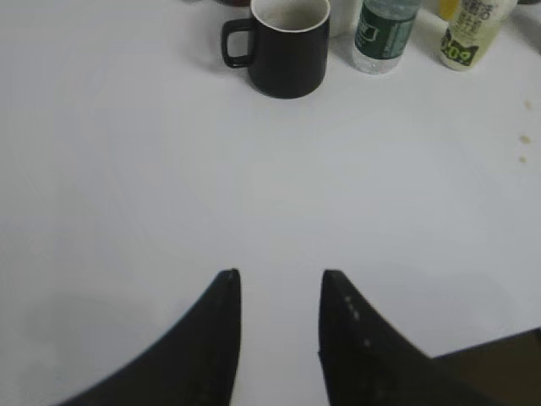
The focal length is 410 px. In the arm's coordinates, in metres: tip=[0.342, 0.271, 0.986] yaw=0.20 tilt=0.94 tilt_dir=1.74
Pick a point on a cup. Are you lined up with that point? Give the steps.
Cup: at (284, 61)
Going straight down, the gripper lands at: (261, 399)
Error right in the picture ≈ 0.015 m
Error up in the picture ≈ 0.298 m
Picture right, in the arm's axes = (cos(yaw), sin(yaw)) = (cos(0.20), sin(0.20)) = (0.980, 0.199)
Picture up, in the arm's axes = (-sin(yaw), cos(yaw)) = (-0.199, 0.980)
Move = error right × picture right + error up × picture up = 0.015 × (0.980, 0.199) + 0.298 × (-0.199, 0.980) = (-0.045, 0.295) m
Goal = tip + move = (0.342, 0.271) + (-0.045, 0.295) = (0.297, 0.566) m
Length of the move = √((-0.045)² + 0.295²) = 0.298 m
Lined up (within 0.02 m)? 0.298 ≥ 0.02, so no
